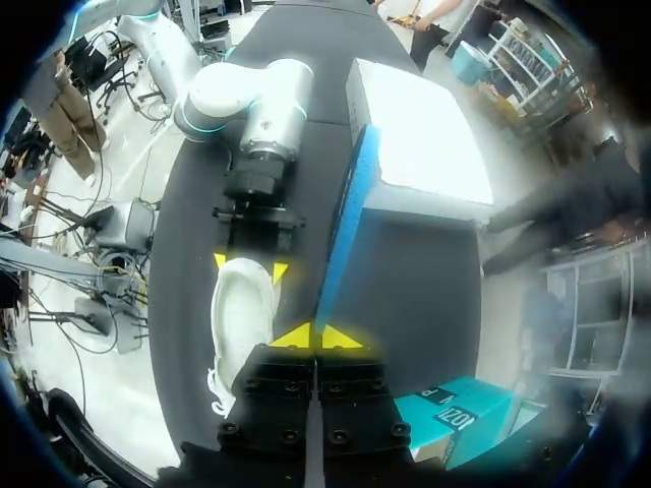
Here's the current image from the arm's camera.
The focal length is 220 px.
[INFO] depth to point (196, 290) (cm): 32
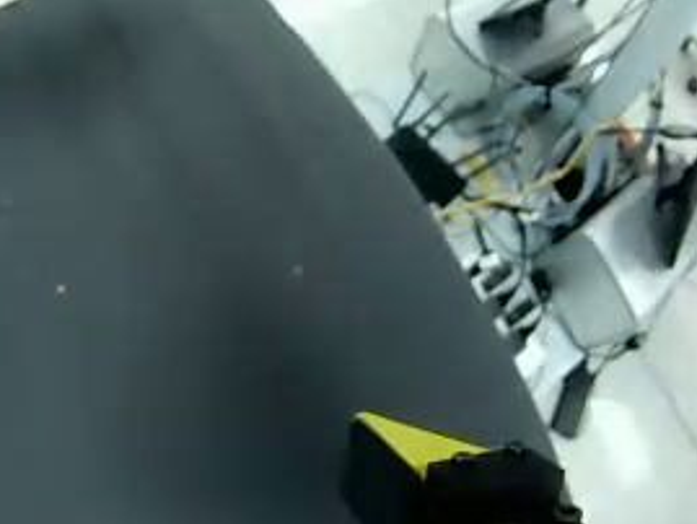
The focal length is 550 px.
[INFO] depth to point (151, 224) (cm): 38
